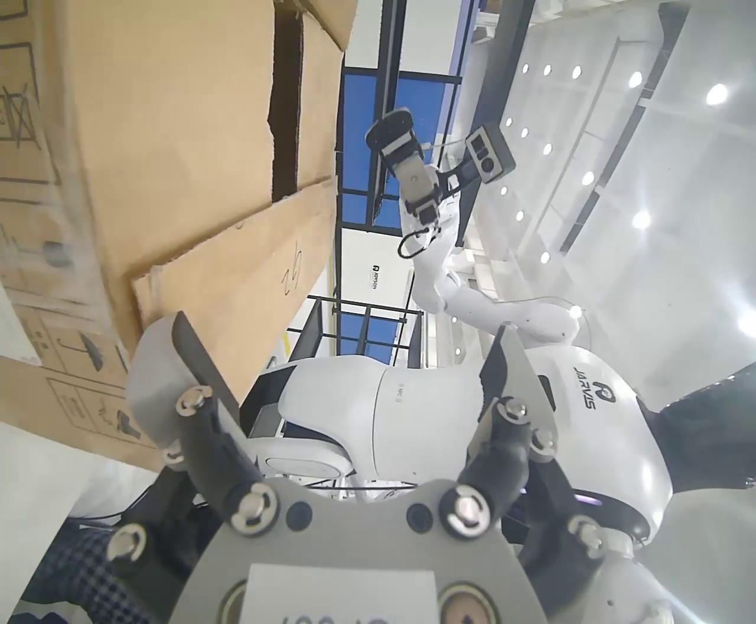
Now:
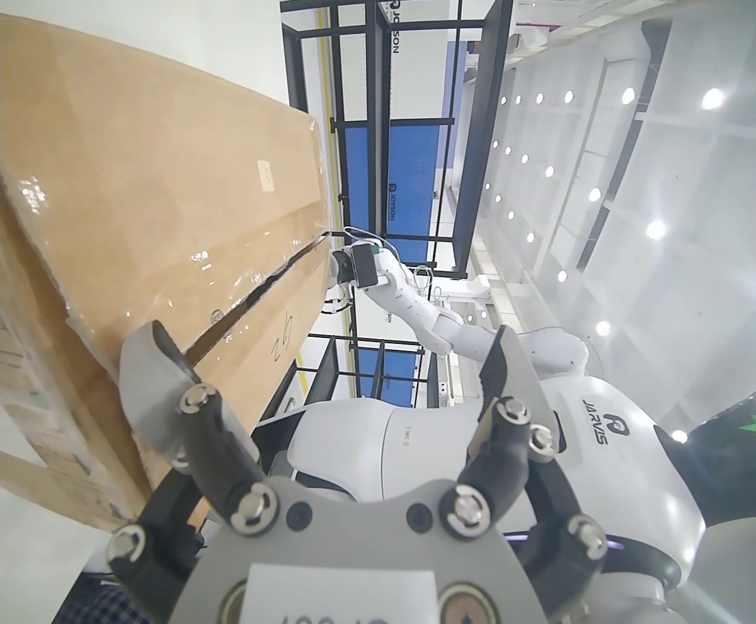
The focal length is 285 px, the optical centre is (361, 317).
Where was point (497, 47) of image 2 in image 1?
[523, 5]
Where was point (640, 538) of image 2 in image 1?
[616, 496]
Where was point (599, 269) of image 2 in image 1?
[581, 253]
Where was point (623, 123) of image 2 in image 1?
[626, 108]
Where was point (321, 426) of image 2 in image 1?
[312, 381]
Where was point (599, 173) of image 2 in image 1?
[596, 156]
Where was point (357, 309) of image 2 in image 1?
[343, 272]
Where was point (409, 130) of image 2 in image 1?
[416, 85]
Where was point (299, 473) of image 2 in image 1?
[287, 422]
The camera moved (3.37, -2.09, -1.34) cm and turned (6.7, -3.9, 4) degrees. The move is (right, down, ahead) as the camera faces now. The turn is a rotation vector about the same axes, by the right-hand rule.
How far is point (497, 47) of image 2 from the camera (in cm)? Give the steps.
Same point in image 1: (523, 5)
Lens distortion: too large to triangulate
Estimated depth ≈ 67.4 cm
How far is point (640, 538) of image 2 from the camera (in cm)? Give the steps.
Same point in image 1: (616, 496)
Lens distortion: too large to triangulate
Estimated depth ≈ 29.3 cm
